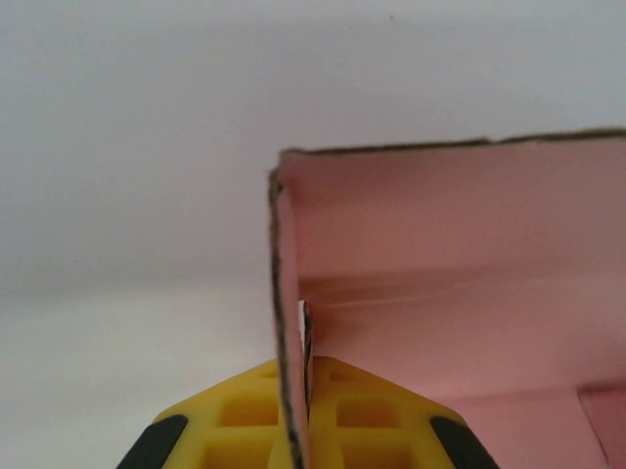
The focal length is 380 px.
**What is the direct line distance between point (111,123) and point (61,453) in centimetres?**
15.6

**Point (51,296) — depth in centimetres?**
17.6

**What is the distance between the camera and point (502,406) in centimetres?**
18.3

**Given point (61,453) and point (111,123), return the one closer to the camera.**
point (61,453)

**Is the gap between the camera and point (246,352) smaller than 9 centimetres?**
No

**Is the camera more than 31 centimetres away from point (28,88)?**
No

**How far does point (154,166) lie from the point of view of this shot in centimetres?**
19.7

